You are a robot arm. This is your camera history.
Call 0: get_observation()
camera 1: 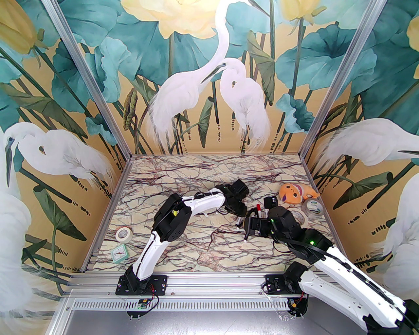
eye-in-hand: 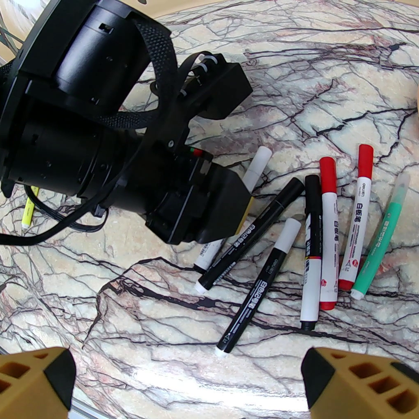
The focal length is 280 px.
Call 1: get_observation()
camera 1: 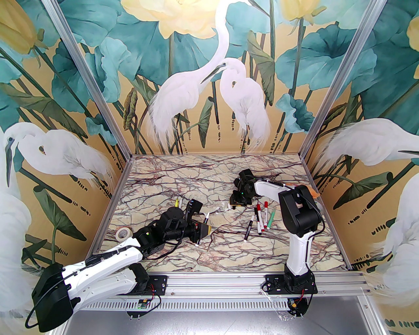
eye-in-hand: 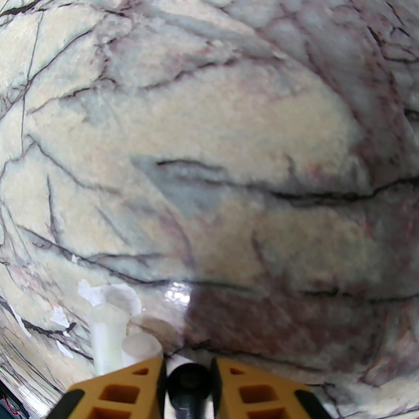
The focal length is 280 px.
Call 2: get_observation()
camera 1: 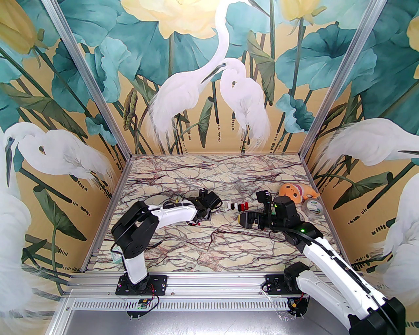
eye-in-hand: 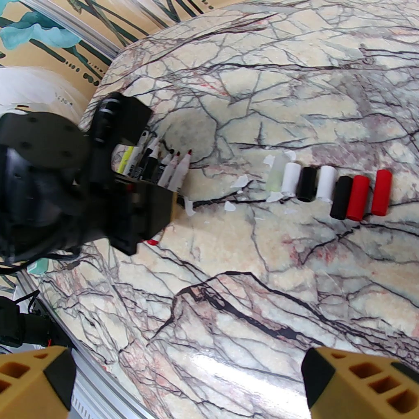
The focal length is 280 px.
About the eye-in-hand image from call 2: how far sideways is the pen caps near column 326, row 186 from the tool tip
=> 4.6 inches to the right.
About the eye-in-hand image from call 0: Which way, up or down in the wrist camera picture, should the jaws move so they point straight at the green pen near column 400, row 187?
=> Up.
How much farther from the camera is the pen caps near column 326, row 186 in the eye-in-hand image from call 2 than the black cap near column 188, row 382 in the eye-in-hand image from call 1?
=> 5.5 inches.
